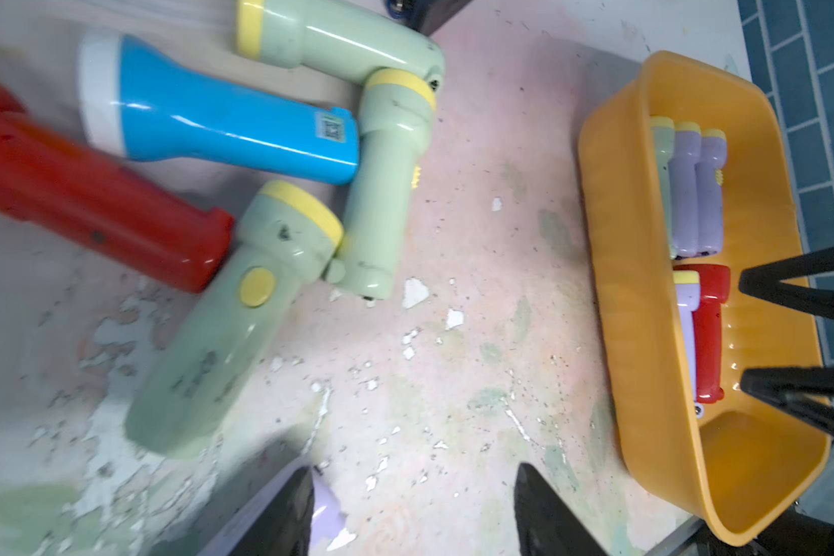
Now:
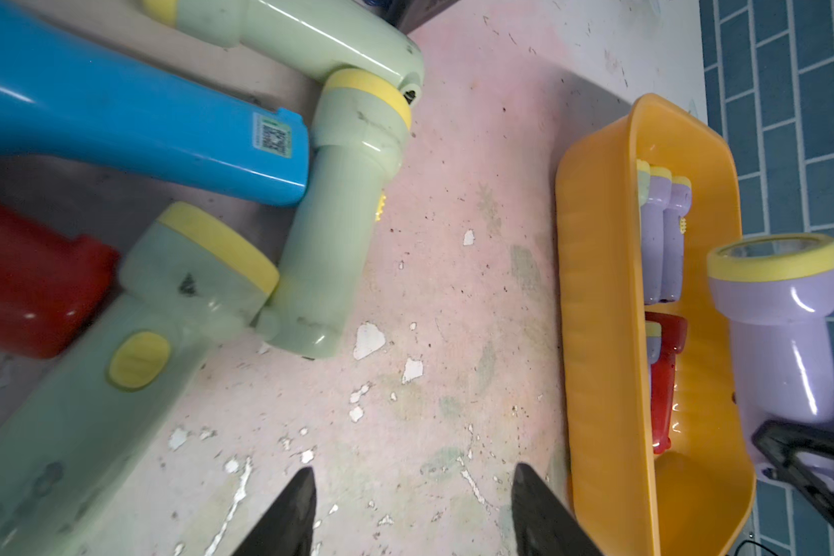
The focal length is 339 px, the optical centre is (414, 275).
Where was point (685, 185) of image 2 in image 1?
[718, 137]
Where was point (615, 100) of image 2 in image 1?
[636, 66]
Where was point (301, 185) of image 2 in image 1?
[354, 164]
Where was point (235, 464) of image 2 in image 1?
[318, 385]
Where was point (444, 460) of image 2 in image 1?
[488, 398]
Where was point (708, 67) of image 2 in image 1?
[746, 19]
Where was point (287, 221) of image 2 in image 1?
[345, 194]
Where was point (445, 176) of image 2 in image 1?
[470, 152]
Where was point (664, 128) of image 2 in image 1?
[683, 83]
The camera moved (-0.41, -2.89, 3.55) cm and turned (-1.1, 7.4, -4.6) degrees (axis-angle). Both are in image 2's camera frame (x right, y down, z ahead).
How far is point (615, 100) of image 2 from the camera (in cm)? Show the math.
Match in image 1: (636, 66)
Lens distortion: small, but non-square pixels can throw off triangulation
Depth ≈ 36.6 cm
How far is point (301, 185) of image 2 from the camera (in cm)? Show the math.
Match in image 1: (354, 164)
Lens distortion: small
With the camera's turn undone = (354, 164) rotated by (1.1, -7.4, 4.6) degrees = (317, 147)
Parallax in y = 147 − 185 = -38 px
Pixels from centre = 147 − 275 = -128 px
Depth = (focal length × move down − pixels from centre × move ahead) / parallax = (339 × (-2.89) − (-128) × 3.55) / (-38) = (-979.71 − (-454.4)) / (-38) = -525.31 / (-38) = 13.8 cm
